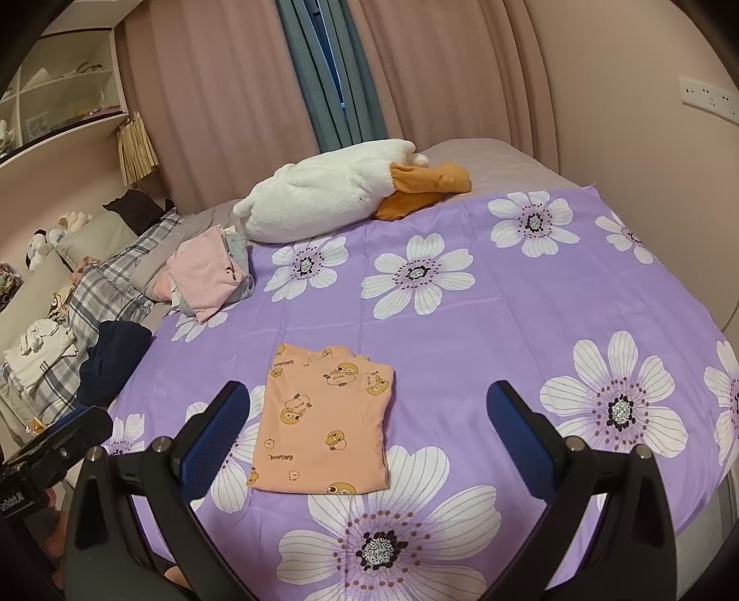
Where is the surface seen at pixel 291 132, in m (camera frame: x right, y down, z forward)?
(-0.415, -0.896, 1.257)

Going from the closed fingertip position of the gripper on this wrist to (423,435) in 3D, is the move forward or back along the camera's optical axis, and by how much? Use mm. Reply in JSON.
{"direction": "forward", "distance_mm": 183}

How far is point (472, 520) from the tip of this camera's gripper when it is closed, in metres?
0.227

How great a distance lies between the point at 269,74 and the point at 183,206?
3.219 ft

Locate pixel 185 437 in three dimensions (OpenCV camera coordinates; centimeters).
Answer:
(-5.7, 4.1, 6.7)

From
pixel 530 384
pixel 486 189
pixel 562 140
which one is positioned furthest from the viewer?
pixel 562 140

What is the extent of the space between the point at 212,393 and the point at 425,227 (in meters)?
0.593

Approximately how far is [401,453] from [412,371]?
12.7 cm

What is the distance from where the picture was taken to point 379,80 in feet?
3.419

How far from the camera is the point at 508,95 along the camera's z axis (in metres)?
1.034

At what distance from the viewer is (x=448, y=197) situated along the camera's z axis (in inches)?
28.41

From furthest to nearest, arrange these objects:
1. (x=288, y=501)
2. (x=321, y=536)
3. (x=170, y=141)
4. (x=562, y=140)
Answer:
1. (x=170, y=141)
2. (x=562, y=140)
3. (x=288, y=501)
4. (x=321, y=536)

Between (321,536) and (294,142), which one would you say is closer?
(321,536)

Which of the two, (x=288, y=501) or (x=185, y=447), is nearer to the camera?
(x=185, y=447)

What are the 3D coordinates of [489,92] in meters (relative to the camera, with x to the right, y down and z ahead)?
(0.593, -1.056, 1.034)

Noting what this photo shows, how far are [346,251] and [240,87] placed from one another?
126.6 centimetres

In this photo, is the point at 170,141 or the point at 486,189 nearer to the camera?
the point at 486,189

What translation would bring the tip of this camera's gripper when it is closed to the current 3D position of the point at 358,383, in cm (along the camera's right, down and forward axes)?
(-1.8, 7.0, 24.1)

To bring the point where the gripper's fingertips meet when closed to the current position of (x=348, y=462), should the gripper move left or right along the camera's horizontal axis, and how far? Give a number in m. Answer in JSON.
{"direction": "left", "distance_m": 0.026}

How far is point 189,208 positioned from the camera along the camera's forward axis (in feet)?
4.875

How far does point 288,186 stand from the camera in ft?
2.177

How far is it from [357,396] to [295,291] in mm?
385

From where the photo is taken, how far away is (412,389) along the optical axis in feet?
1.215

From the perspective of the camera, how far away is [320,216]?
2.233ft

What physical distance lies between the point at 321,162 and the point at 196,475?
73.2cm

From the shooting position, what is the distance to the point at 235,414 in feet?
0.304

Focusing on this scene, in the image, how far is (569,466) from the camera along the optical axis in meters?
0.054
